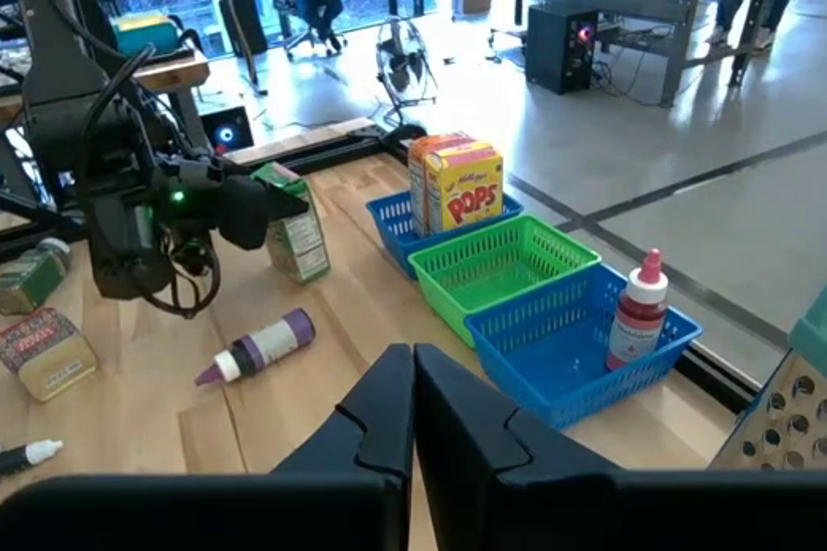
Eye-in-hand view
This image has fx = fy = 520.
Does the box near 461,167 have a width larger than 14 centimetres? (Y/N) N.
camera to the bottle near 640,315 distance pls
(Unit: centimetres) 39.1 centimetres.
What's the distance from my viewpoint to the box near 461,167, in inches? 20.6 inches.
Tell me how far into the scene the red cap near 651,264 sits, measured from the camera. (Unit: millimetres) 375 millimetres.
